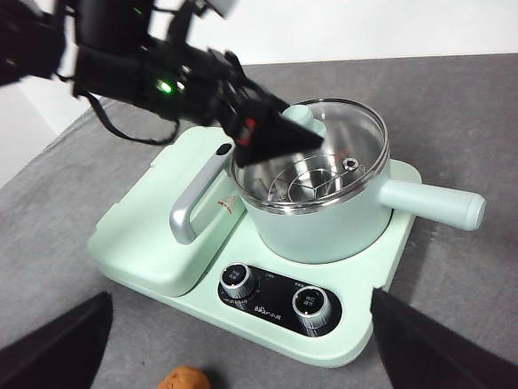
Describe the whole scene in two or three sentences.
A pale green cooking appliance sits on a grey surface, with a pot on its right side and a section with a silver handle on its left. A black robotic gripper reaches in from the upper left over the pot. Two dials are on the front of the appliance, and a small orange-brown object lies near the bottom edge of the view.
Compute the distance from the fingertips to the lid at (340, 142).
12.3 in
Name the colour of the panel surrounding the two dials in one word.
Black
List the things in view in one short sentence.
In view are a pale green appliance with two dials, a pot with a clear lid, a black robotic gripper, a small orange-brown object and a grey surface.
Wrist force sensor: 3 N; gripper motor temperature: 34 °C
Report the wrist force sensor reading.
The wrist force sensor reads 3 N.
